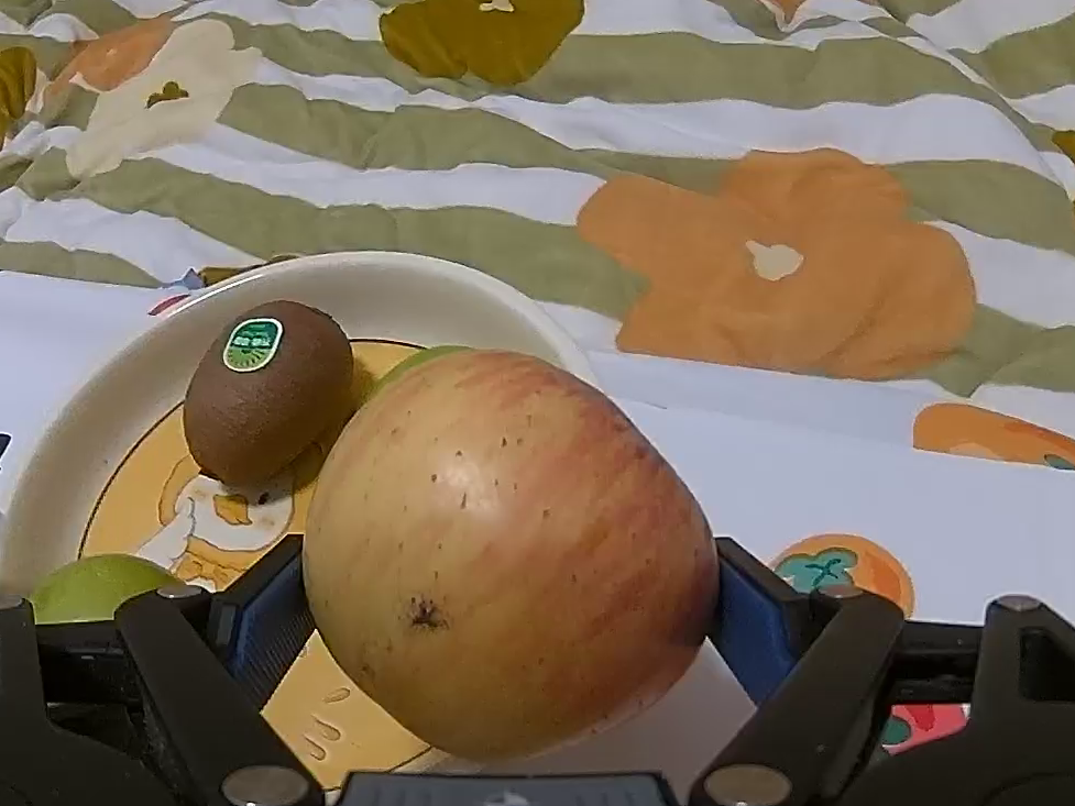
Q: As the camera sees it, on which side, right or left, is the kiwi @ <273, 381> free to be touched without a sideways swipe also catching the round red-yellow apple @ <505, 564>?
A: Left
Q: Viewing this image upside down (turned, not mirrored), which side of the kiwi is the green apple @ <84, 589> on, right or left?
A: Right
Q: Calling sorted(objects, key=lambda o: o.y) on pixel coordinates with y pointing down, which is first, the round red-yellow apple @ <505, 564> or the kiwi?
A: The kiwi
Q: With sorted(objs, key=lambda o: -o.x), would the green apple @ <84, 589> appear before or after a detection at the image's centre column?
A: After
Q: Which of the green apple @ <84, 589> or the kiwi survives longer if the picture is cropped downward from its top?
A: The green apple
